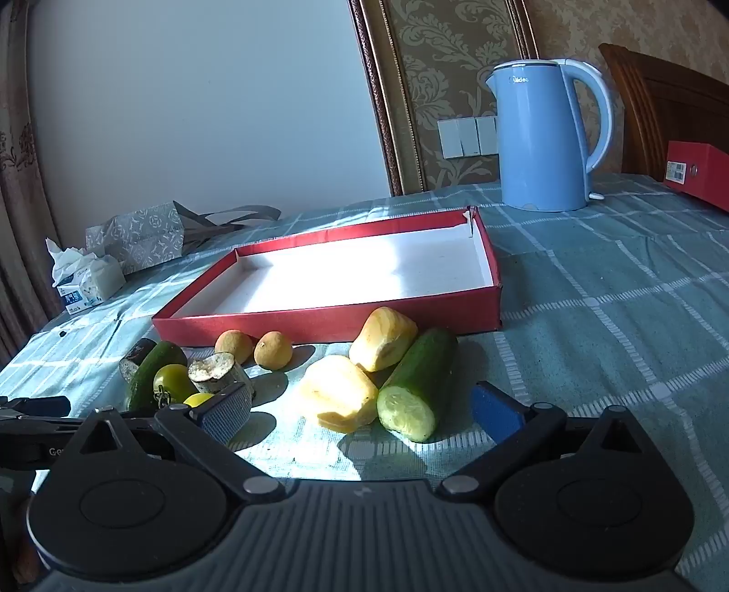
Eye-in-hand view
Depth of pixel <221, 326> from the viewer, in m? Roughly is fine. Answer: 0.27 meters
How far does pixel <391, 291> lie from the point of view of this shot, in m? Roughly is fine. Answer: 0.31 meters
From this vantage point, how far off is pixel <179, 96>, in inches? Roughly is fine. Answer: 28 inches
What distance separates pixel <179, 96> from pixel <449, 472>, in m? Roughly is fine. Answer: 1.01 meters
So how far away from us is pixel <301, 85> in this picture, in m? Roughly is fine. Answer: 0.69 meters
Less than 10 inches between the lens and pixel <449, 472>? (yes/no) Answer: yes
